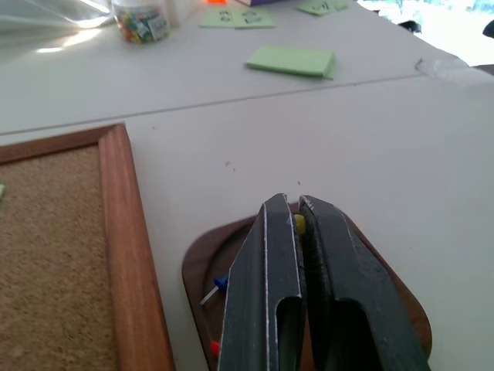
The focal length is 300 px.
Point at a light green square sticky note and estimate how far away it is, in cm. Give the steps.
Position in the image: (245, 18)
Endpoints: (233, 17), (270, 17)
Span in pixels = 270 − 233 = 37 px
Physical span ≈ 5.5 cm
Distance = focal length × physical span ÷ span in pixels = 300 × 5.5 ÷ 37 = 44.6 cm
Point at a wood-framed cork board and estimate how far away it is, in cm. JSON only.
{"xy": [81, 308], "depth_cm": 13.1}
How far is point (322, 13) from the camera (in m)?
0.46
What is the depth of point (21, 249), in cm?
14.7
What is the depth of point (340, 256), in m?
0.06
